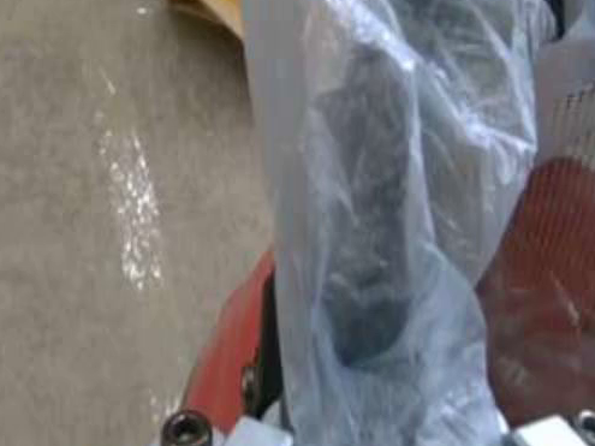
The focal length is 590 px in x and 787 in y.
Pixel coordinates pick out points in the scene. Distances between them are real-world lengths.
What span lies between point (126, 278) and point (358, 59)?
45.4 cm

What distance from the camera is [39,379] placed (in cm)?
44.6

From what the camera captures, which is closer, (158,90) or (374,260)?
(374,260)

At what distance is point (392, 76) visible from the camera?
9.1 centimetres

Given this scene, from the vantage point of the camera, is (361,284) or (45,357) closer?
(361,284)

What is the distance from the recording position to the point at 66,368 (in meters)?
0.46

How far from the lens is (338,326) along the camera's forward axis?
0.10 metres

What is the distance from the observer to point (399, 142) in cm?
9.1

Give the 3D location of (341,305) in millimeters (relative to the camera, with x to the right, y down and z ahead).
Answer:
(7, 10, 94)

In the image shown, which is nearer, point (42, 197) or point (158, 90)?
point (42, 197)

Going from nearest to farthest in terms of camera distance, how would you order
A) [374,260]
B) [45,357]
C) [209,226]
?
[374,260], [45,357], [209,226]

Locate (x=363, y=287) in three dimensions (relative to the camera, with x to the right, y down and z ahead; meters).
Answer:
(0.010, 0.008, 0.093)

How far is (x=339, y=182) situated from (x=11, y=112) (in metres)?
0.51

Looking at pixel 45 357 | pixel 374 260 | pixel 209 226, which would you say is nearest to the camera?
pixel 374 260

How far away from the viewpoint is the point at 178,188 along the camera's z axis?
573 millimetres

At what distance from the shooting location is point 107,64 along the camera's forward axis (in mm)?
593

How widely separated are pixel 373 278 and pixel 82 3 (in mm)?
593

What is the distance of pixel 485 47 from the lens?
0.10 metres

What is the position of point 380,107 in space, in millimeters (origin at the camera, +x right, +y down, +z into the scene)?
(13, -13, 91)

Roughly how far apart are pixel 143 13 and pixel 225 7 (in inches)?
4.01

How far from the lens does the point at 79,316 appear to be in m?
0.48

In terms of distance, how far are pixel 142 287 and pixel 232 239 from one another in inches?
4.01
